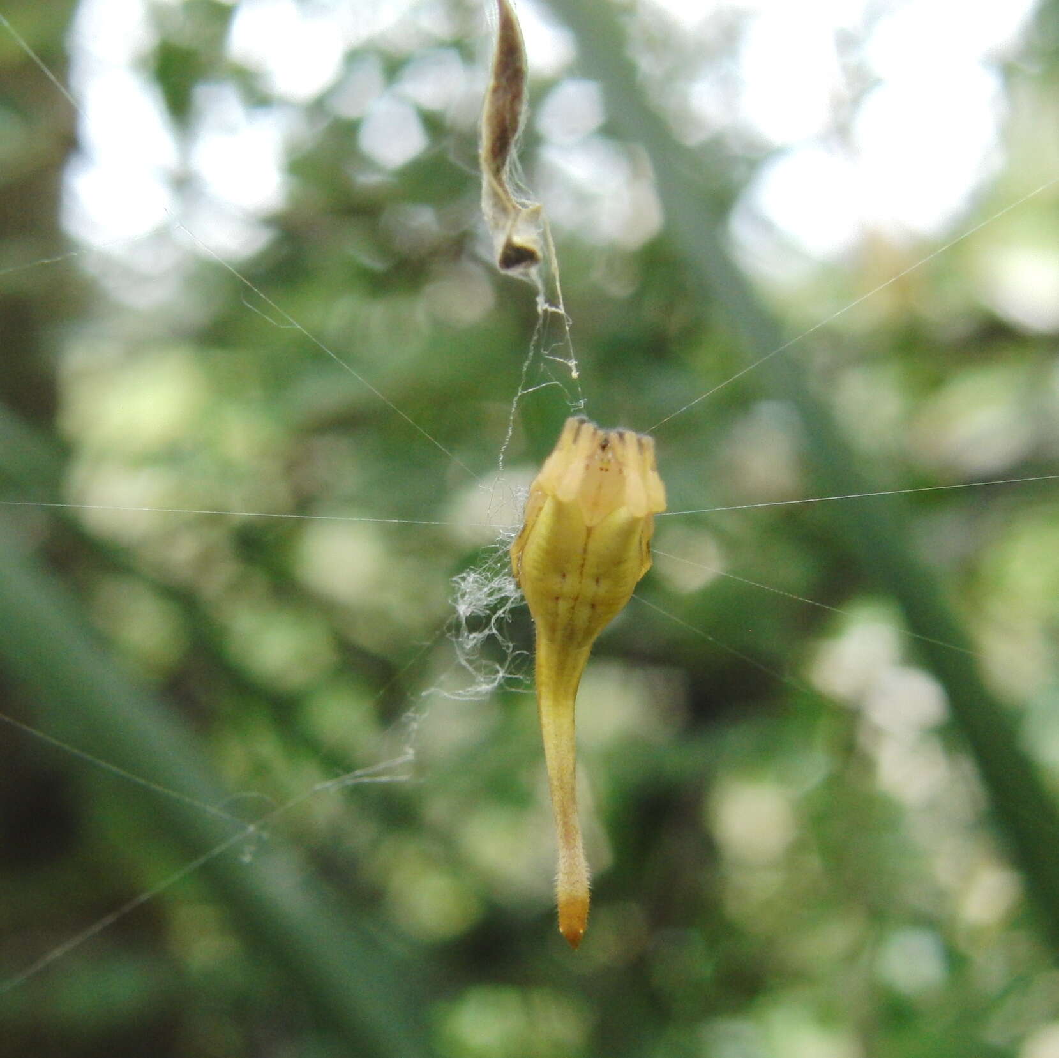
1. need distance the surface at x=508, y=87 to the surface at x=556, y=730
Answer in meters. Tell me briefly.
Estimated: 0.03 meters.
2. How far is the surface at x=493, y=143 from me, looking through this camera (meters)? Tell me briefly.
About 0.06 meters.
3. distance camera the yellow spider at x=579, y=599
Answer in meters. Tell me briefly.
Depth: 0.06 meters.
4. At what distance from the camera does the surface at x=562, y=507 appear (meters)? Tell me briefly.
0.06 meters.
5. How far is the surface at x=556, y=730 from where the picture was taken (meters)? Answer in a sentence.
That's 0.06 meters.
